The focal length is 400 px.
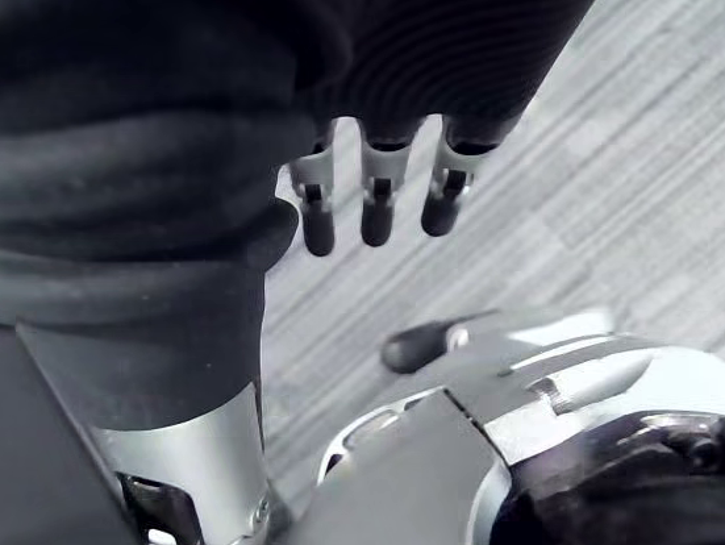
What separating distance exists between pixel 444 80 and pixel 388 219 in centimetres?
9.3

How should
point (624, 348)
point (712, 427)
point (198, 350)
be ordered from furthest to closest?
point (624, 348) → point (712, 427) → point (198, 350)

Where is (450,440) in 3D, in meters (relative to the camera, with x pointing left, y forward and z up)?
(-0.025, 0.109, -0.047)

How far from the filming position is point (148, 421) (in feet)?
0.228

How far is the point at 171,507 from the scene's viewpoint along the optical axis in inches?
3.08

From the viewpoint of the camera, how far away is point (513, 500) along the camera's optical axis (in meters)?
0.093

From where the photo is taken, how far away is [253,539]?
9.3cm

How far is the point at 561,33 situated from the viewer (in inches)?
3.08

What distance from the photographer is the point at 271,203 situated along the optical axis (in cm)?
7.2

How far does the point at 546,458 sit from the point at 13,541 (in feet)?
1.411

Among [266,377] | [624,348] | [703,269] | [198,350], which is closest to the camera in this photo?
[198,350]

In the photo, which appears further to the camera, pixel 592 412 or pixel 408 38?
pixel 592 412

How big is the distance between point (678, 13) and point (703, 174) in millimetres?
225

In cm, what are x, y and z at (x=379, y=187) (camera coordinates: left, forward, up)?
(-0.7, 15.8, 3.3)

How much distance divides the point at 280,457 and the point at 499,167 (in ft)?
1.830

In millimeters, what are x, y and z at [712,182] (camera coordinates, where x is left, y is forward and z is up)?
(-449, 515, 115)

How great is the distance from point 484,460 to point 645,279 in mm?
543

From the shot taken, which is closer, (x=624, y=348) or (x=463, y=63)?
(x=463, y=63)

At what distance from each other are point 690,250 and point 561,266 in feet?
0.500

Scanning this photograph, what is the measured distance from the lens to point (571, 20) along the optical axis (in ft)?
0.250

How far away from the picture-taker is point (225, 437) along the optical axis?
78 mm

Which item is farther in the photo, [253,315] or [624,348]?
[624,348]

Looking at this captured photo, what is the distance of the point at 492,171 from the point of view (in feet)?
1.962
